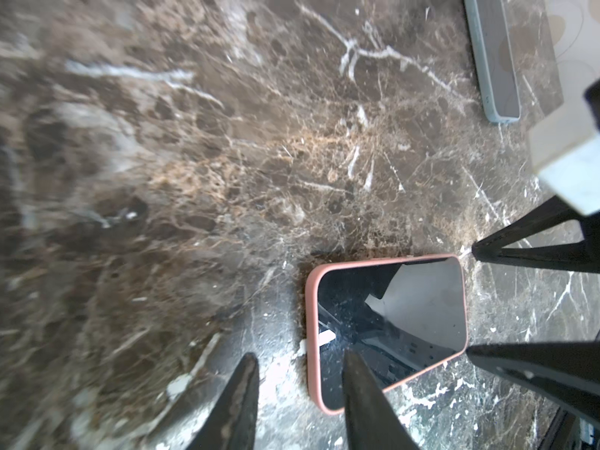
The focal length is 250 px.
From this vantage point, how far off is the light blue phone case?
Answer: About 0.283 m.
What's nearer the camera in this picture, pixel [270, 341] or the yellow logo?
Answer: Yellow logo not visible.
